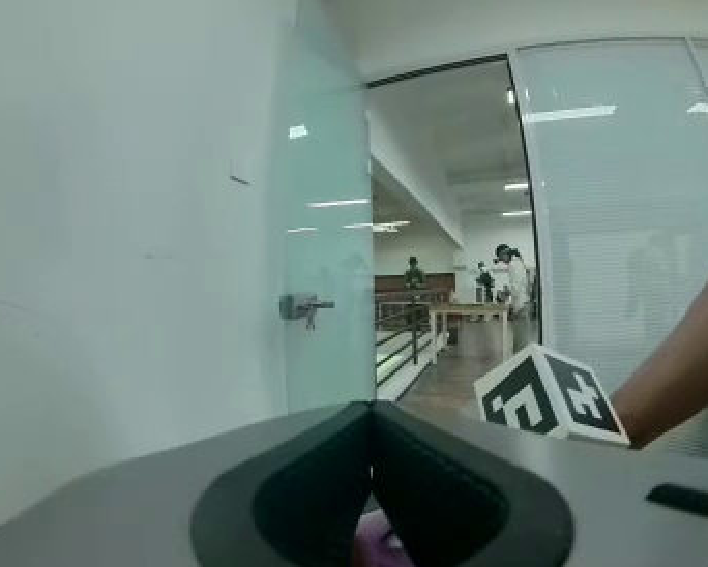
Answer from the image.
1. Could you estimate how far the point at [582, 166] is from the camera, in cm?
124.0 centimetres.
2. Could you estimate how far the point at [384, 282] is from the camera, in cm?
253.0 centimetres.
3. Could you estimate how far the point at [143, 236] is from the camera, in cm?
66.9 centimetres.
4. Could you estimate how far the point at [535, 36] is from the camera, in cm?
126.7 centimetres.
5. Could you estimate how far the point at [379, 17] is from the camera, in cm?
163.3 centimetres.
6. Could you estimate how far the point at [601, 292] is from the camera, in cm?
124.7 centimetres.
